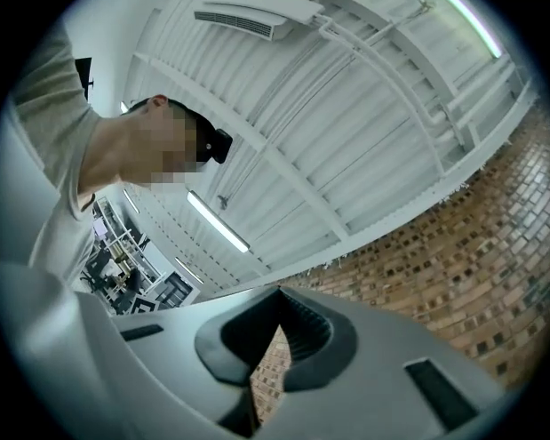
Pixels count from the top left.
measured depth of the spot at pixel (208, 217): 1.709 m.
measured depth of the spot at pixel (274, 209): 1.741 m.
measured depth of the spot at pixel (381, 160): 0.979 m.
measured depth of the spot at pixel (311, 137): 1.136 m.
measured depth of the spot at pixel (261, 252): 2.331 m.
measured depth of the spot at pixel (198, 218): 2.514 m.
